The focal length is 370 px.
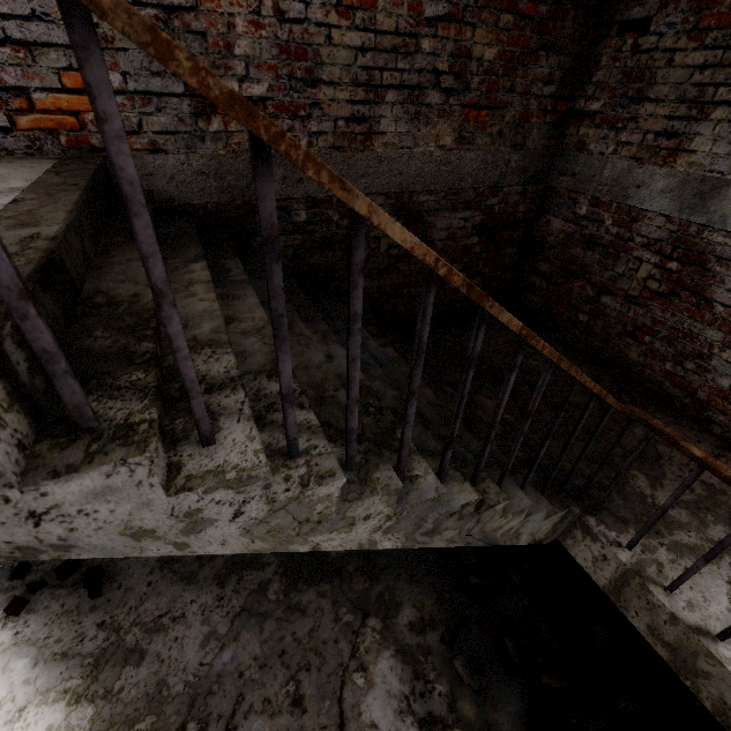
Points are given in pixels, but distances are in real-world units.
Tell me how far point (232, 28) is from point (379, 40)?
96 cm

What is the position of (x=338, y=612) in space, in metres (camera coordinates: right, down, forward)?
(-0.25, 2.29, 3.41)

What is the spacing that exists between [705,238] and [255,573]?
4.76m

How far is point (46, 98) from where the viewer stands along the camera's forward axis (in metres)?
2.02

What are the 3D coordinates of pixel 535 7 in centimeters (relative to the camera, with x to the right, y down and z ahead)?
(129, -271, 281)

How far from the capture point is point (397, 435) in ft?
5.09

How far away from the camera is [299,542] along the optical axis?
112 centimetres

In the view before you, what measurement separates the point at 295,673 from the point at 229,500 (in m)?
3.11

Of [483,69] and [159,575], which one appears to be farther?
[159,575]

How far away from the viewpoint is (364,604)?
348 cm

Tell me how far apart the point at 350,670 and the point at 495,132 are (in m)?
4.76

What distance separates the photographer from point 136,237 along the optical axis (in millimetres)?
607

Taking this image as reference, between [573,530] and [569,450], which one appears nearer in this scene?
[573,530]

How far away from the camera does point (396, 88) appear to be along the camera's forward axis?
272 centimetres

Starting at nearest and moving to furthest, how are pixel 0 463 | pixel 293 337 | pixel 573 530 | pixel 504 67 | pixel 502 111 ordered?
1. pixel 0 463
2. pixel 293 337
3. pixel 573 530
4. pixel 504 67
5. pixel 502 111

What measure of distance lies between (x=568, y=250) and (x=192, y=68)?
13.2ft

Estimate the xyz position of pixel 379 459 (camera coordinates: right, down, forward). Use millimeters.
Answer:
(47, 322, 1268)

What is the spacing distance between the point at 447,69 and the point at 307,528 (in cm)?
330

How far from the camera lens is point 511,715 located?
2894 mm

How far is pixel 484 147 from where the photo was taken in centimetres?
327

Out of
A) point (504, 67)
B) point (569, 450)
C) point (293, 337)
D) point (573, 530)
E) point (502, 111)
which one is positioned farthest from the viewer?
point (502, 111)

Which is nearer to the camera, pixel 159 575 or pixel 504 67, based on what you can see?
pixel 504 67

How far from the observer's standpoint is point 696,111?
8.55 feet
